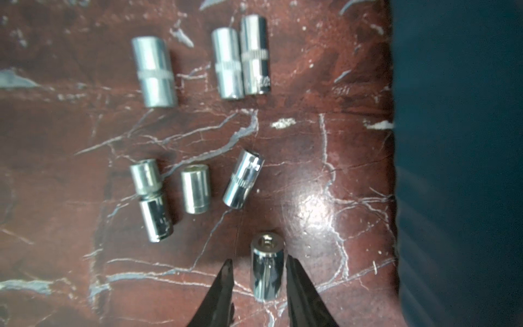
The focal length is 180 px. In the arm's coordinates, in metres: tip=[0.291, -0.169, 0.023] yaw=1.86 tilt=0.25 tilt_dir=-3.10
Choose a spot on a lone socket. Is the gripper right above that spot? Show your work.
Lone socket: pixel (267, 272)
Where the gripper would land: (261, 266)
Gap right in the picture ~ 0.002 m
Gap up in the picture ~ 0.004 m
Picture right, in the arm's axes = (cos(yaw), sin(yaw)) = (cos(1.86), sin(1.86)) = (-0.285, 0.958)
Picture up, in the arm's axes = (-sin(yaw), cos(yaw)) = (-0.958, -0.285)
Move = gap right * picture right + gap up * picture up = 0.002 * (-0.285, 0.958) + 0.004 * (-0.958, -0.285) = (-0.004, 0.001) m
Goal = tip + move = (0.291, -0.169) + (-0.004, 0.001) = (0.287, -0.168) m
Length of the move = sqrt((-0.004)**2 + 0.001**2) = 0.004 m
Lined up (within 0.02 m)? 0.004 < 0.02, so yes
